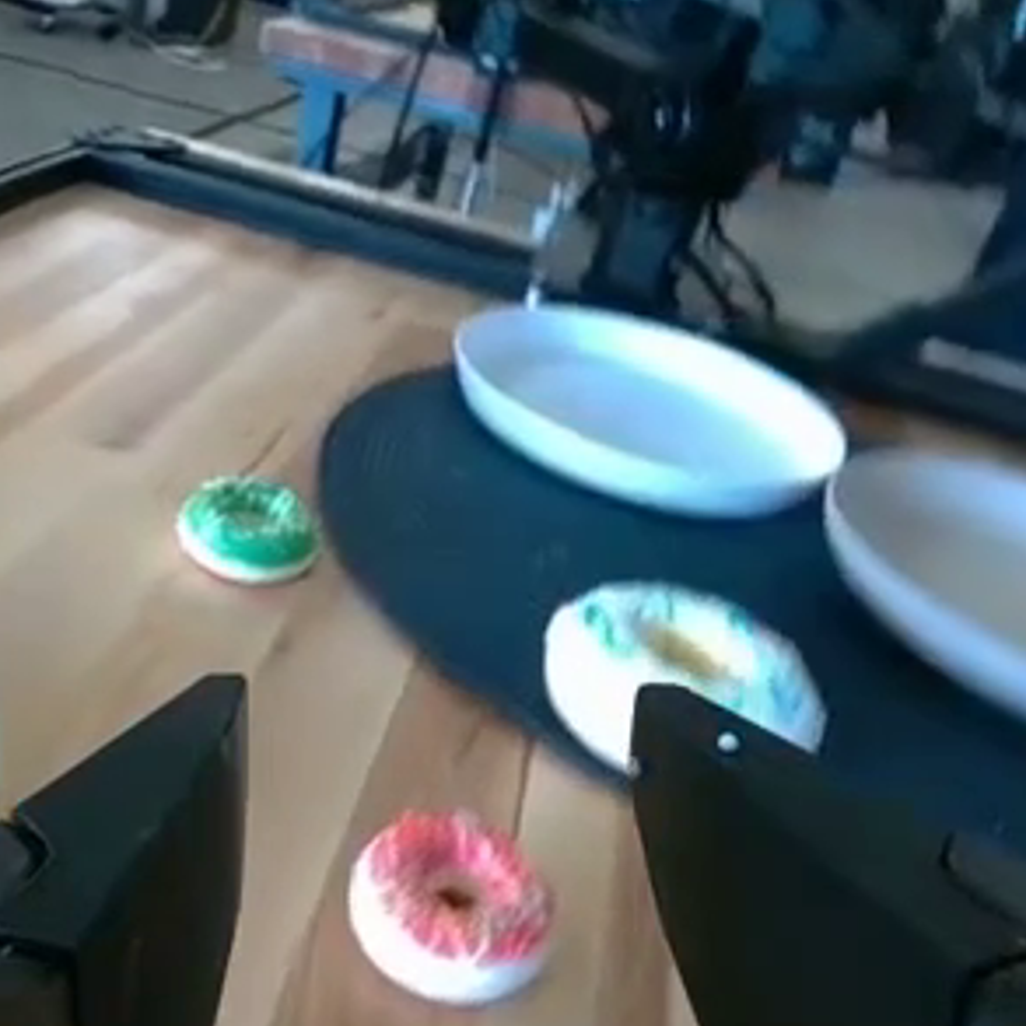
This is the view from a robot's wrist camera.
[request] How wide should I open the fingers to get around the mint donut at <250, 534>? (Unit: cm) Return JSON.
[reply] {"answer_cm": 4.9}
